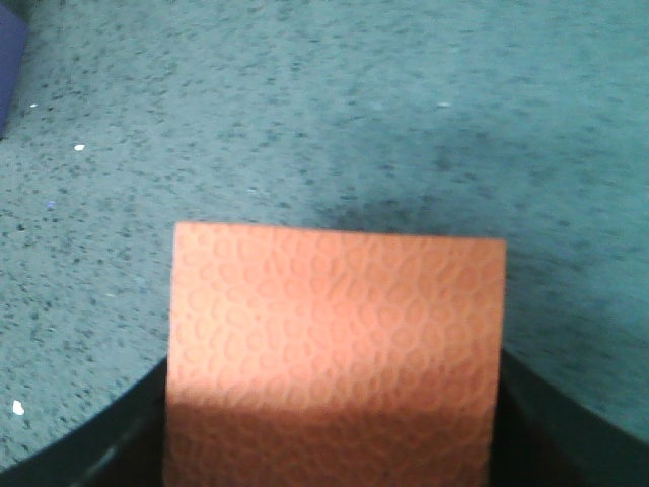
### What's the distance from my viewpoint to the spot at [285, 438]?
~3.2 in

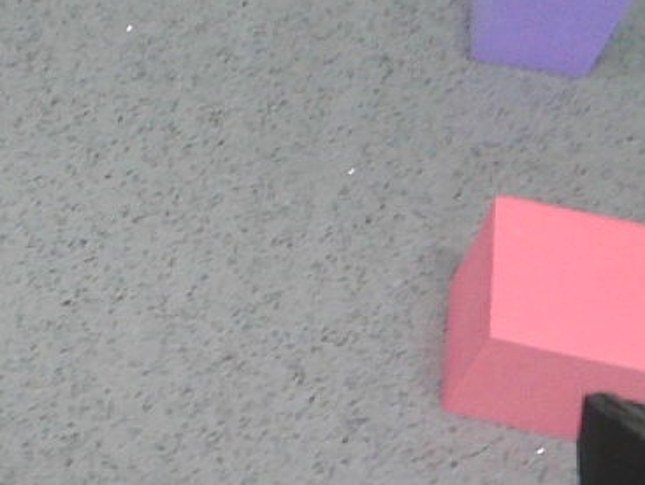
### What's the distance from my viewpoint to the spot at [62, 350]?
~12.7 in

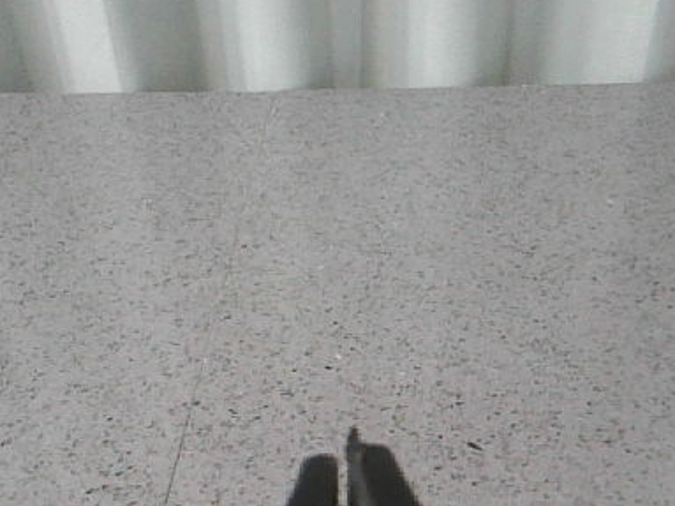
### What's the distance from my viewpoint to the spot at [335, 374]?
~15.6 in

